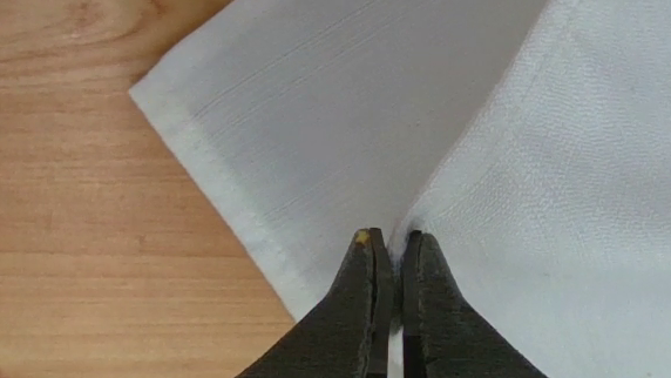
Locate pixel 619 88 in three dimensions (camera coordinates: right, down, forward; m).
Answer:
(0.091, -0.032, 0.234)

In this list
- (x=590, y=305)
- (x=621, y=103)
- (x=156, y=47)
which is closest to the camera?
(x=156, y=47)

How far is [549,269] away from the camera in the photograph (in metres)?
0.249

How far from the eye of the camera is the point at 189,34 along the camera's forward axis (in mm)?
216

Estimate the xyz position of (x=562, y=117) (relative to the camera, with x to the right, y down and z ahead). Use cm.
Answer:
(7.2, -2.2, 23.4)

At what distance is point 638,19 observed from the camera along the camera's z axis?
22.9 centimetres

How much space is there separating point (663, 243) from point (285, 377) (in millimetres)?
207

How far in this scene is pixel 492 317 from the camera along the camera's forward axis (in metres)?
0.254

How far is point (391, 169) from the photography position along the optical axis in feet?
0.767

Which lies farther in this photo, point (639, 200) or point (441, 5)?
point (639, 200)

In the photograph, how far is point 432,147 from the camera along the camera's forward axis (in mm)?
234

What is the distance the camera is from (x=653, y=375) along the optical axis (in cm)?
27.7

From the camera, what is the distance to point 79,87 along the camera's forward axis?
21.6 centimetres

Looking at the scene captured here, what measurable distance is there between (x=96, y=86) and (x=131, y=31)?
0.018 meters

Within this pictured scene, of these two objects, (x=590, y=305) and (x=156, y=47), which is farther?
(x=590, y=305)

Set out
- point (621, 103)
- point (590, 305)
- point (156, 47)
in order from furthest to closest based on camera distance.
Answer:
point (590, 305)
point (621, 103)
point (156, 47)

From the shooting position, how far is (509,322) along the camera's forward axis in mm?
256

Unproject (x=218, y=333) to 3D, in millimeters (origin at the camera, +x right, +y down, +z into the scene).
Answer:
(-36, 46, 249)

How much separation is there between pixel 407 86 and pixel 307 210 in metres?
0.048

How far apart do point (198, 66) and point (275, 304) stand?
8.0 centimetres

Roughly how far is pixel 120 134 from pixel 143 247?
0.035 metres
